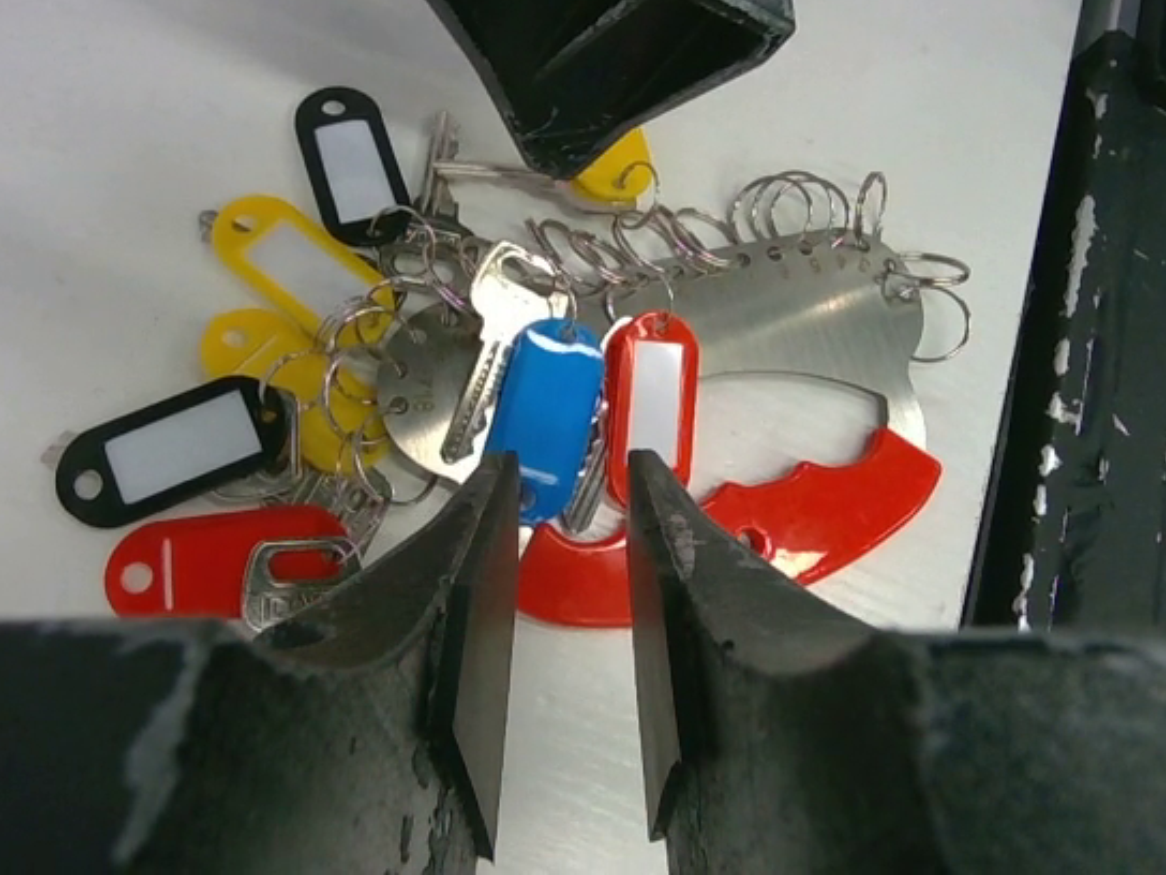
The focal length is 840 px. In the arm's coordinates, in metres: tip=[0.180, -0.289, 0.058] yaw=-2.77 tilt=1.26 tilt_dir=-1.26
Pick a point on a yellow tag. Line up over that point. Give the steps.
Yellow tag: at (277, 251)
Going straight down, the gripper lands at: (536, 512)
Gap right in the picture ≈ -0.063 m
Gap up in the picture ≈ 0.061 m
Picture right, in the arm's axes = (cos(yaw), sin(yaw)) = (cos(-2.77), sin(-2.77)) = (-0.932, -0.363)
Picture up, in the arm's axes = (-sin(yaw), cos(yaw)) = (0.363, -0.932)
Move = gap right * picture right + gap up * picture up = -0.063 * (-0.932, -0.363) + 0.061 * (0.363, -0.932) = (0.081, -0.034) m
Target = tip + move = (0.180, -0.289) + (0.081, -0.034) = (0.261, -0.323) m
Length of the move = sqrt(0.081^2 + (-0.034)^2) = 0.088 m
Lined up before the move (within 0.02 m)? 0.088 >= 0.02, so no
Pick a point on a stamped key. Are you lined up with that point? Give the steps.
Stamped key: at (506, 305)
Going straight down, the gripper lands at: (536, 512)
Gap right in the picture ≈ -0.007 m
Gap up in the picture ≈ 0.050 m
Picture right, in the arm's axes = (cos(yaw), sin(yaw)) = (cos(-2.77), sin(-2.77)) = (-0.932, -0.363)
Picture up, in the arm's axes = (-sin(yaw), cos(yaw)) = (0.363, -0.932)
Move = gap right * picture right + gap up * picture up = -0.007 * (-0.932, -0.363) + 0.050 * (0.363, -0.932) = (0.025, -0.044) m
Target = tip + move = (0.180, -0.289) + (0.025, -0.044) = (0.205, -0.333) m
Length of the move = sqrt(0.025^2 + (-0.044)^2) = 0.051 m
Lined up (within 0.02 m)? 0.051 >= 0.02, so no
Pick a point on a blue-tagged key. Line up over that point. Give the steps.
Blue-tagged key: at (554, 382)
Going straight down, the gripper lands at: (536, 512)
Gap right in the picture ≈ 0.004 m
Gap up in the picture ≈ 0.029 m
Picture right, in the arm's axes = (cos(yaw), sin(yaw)) = (cos(-2.77), sin(-2.77)) = (-0.932, -0.363)
Picture up, in the arm's axes = (-sin(yaw), cos(yaw)) = (0.363, -0.932)
Move = gap right * picture right + gap up * picture up = 0.004 * (-0.932, -0.363) + 0.029 * (0.363, -0.932) = (0.007, -0.028) m
Target = tip + move = (0.180, -0.289) + (0.007, -0.028) = (0.187, -0.317) m
Length of the move = sqrt(0.007^2 + (-0.028)^2) = 0.029 m
Lined up before the move (within 0.02 m)? 0.029 >= 0.02, so no
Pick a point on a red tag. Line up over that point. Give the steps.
Red tag: at (652, 350)
Going straight down, the gripper lands at: (536, 512)
Gap right in the picture ≈ 0.028 m
Gap up in the picture ≈ 0.039 m
Picture right, in the arm's axes = (cos(yaw), sin(yaw)) = (cos(-2.77), sin(-2.77)) = (-0.932, -0.363)
Picture up, in the arm's axes = (-sin(yaw), cos(yaw)) = (0.363, -0.932)
Move = gap right * picture right + gap up * picture up = 0.028 * (-0.932, -0.363) + 0.039 * (0.363, -0.932) = (-0.012, -0.047) m
Target = tip + move = (0.180, -0.289) + (-0.012, -0.047) = (0.168, -0.336) m
Length of the move = sqrt((-0.012)^2 + (-0.047)^2) = 0.049 m
Lined up before the move (within 0.02 m)? 0.049 >= 0.02, so no
